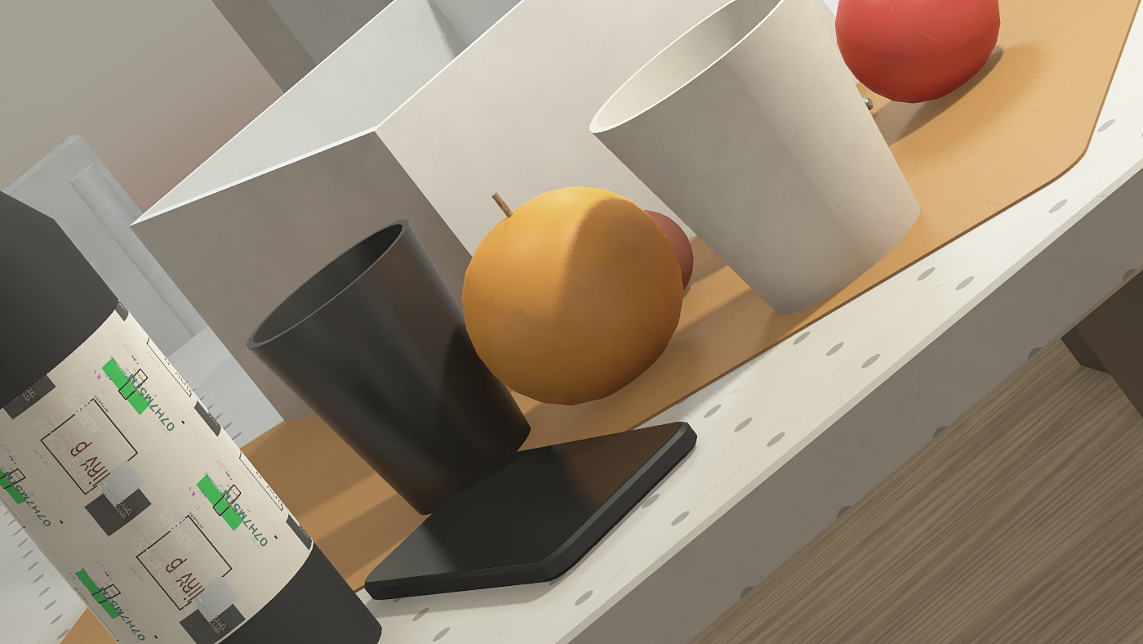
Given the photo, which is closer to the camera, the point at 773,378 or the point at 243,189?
the point at 773,378

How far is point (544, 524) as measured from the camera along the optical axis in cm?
120.6

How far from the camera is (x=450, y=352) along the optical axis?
1.34 metres

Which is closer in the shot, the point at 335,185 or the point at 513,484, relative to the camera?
the point at 513,484

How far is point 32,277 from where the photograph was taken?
120.5cm

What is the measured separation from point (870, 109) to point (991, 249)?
27.6 cm

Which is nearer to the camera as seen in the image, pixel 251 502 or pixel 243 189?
pixel 251 502

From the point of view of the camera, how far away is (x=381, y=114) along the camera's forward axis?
173.2 centimetres

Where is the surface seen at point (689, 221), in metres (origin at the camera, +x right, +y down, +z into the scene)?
(0.042, -0.036, 1.253)

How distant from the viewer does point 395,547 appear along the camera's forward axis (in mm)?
1350

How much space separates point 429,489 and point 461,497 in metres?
0.04

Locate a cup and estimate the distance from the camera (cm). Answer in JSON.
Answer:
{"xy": [393, 367], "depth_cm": 132.8}

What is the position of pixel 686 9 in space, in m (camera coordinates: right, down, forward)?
(0.048, -0.129, 1.474)

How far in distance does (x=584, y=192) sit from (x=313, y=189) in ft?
0.68

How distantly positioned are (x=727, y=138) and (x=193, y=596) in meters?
0.24

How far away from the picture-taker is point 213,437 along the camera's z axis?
4.058 feet

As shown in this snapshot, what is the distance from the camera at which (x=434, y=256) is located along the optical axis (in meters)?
1.45

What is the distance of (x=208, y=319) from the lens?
168.1cm
